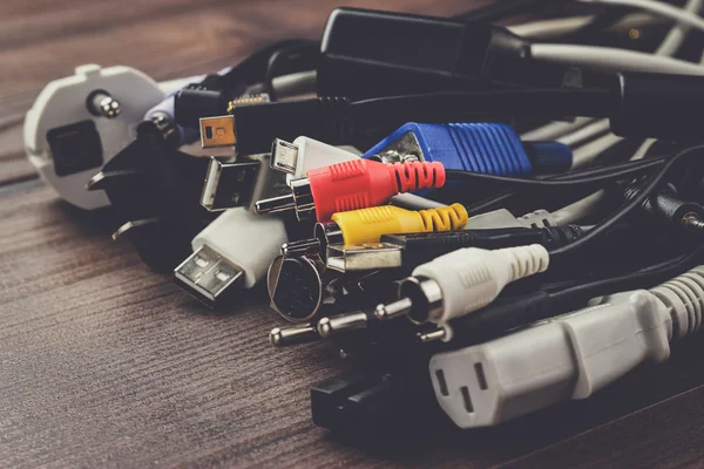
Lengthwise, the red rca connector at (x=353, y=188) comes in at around 40 mm.
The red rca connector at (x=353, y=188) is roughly 10 mm across.
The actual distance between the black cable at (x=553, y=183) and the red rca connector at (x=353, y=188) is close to 48 mm.
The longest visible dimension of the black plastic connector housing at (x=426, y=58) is 69 mm.
